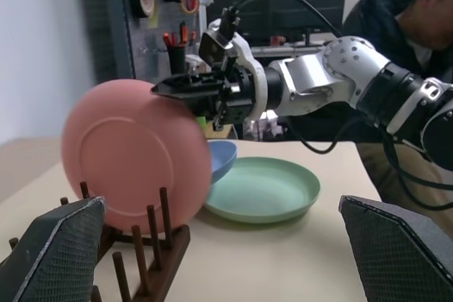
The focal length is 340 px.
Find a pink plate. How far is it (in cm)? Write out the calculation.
Position in the image: (133, 142)
Opposite edges: (79, 102), (196, 212)
Size in pixels = sqrt((196 - 79)^2 + (212 - 102)^2) = 161 px
True size ≈ 17.4 cm
Depth = focal length * true size / size in pixels = 340 * 17.4 / 161 = 36.7 cm
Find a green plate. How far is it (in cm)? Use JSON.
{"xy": [264, 190], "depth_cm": 53.0}
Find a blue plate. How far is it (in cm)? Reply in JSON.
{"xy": [222, 150], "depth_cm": 55.6}
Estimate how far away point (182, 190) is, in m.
0.37
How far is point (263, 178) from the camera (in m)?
0.57
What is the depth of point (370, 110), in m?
0.36
